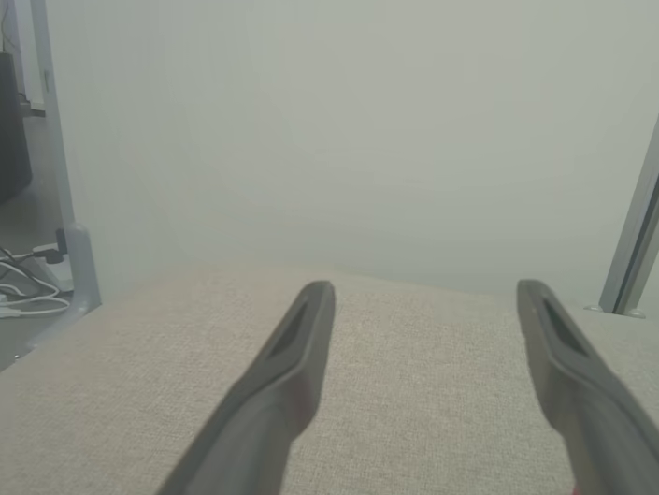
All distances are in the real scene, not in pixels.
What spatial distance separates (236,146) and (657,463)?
32.43 inches

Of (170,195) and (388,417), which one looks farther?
(170,195)

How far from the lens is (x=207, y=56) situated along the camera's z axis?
790mm

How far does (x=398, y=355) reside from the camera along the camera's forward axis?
361 mm

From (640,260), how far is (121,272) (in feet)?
3.177

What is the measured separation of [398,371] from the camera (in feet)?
1.112

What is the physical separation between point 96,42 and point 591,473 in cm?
95.9

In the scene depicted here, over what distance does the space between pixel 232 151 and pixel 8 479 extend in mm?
628

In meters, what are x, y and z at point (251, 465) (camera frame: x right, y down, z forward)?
(-0.011, 0.031, 0.067)

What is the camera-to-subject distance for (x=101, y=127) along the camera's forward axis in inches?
35.33

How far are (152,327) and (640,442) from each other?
0.401 m

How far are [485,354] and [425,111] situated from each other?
1.515ft

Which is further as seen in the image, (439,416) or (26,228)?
(26,228)

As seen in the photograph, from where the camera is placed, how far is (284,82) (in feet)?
2.509

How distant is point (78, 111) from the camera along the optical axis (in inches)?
35.57

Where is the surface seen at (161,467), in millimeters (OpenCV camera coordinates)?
(-90, 121, 270)

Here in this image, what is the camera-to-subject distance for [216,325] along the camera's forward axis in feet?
1.345

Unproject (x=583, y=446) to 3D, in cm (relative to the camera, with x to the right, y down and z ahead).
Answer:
(3.8, 3.0, 6.2)

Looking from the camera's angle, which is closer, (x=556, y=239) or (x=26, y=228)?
(x=556, y=239)

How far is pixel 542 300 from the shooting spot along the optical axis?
0.290ft

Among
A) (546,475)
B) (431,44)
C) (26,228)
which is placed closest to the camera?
(546,475)

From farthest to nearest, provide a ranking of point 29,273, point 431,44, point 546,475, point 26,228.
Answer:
point 26,228 → point 29,273 → point 431,44 → point 546,475

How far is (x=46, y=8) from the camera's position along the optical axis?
33.73 inches
